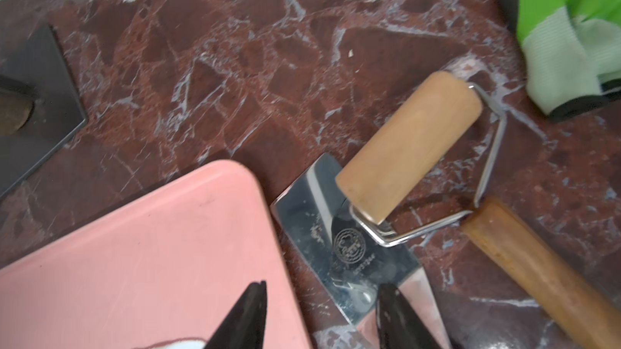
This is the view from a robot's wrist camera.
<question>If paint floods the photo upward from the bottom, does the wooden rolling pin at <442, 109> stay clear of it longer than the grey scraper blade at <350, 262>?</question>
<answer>yes</answer>
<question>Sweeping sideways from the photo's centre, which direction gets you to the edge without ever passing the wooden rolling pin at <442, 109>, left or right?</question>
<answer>left</answer>
